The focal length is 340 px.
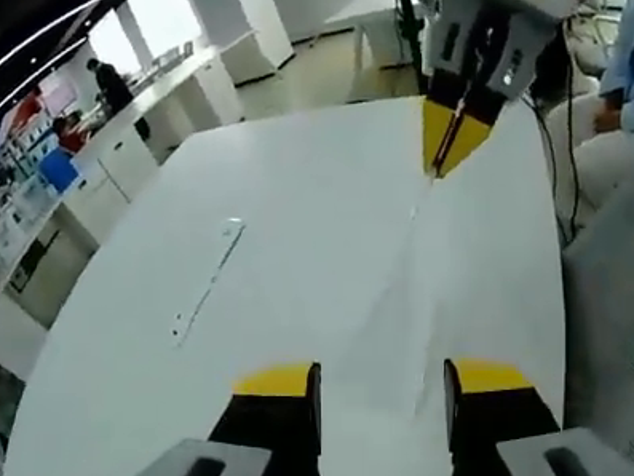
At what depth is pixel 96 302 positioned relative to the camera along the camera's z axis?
752mm

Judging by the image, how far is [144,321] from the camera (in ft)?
2.05

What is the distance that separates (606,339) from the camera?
0.831 ft

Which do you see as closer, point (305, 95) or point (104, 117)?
point (305, 95)

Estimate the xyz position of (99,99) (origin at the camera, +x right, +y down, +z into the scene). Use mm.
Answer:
(-3095, -1738, 3669)

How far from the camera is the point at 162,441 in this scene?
428 millimetres

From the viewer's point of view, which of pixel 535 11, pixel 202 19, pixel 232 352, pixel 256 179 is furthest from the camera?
pixel 202 19

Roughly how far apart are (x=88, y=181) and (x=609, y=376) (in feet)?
8.83

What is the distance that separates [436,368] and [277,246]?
1.162ft

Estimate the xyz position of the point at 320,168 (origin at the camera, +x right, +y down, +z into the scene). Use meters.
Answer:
(0.005, -0.150, 0.725)

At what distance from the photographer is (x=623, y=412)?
0.19 m

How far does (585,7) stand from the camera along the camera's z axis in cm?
164.7

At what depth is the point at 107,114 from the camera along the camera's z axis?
3.73m

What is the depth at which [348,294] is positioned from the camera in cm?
48.2

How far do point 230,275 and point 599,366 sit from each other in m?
0.58

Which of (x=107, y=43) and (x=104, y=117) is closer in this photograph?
(x=104, y=117)

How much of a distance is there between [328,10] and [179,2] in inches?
96.28

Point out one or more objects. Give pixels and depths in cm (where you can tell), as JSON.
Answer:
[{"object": "white table", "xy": [178, 349], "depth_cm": 54.3}, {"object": "clear zip bag", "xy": [420, 301]}]
